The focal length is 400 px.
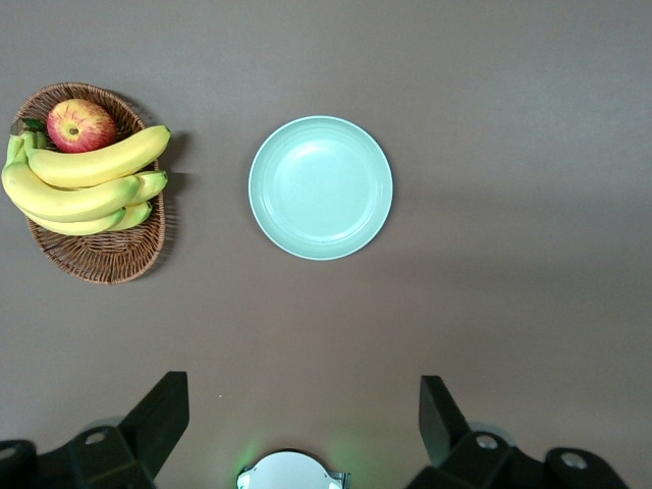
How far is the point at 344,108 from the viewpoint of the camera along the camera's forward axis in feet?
1.758

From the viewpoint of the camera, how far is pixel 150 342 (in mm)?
649

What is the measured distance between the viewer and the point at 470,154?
0.547 meters

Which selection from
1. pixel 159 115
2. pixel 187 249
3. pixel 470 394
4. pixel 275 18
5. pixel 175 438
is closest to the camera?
pixel 175 438

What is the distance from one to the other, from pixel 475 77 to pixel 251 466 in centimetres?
73.1

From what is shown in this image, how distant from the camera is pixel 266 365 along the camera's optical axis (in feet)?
2.140

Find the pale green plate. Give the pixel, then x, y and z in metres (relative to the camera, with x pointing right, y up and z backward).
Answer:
(321, 186), at (-0.011, 0.088, -0.562)

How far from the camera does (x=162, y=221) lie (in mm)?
554

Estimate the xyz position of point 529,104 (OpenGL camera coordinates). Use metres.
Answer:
(0.268, 0.194, -0.526)

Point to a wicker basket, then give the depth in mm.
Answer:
[102, 261], 595 mm

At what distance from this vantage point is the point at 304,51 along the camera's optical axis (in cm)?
51.7

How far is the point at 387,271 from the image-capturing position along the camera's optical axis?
0.599 metres

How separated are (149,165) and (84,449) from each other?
500 mm

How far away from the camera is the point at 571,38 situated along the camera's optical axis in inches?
19.74

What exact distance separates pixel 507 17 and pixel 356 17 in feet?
0.633

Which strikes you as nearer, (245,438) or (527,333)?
(527,333)

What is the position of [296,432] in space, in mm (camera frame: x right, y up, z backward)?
(-56, -321, -688)

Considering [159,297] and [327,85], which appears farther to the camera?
[159,297]

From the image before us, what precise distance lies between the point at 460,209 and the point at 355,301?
0.685 feet
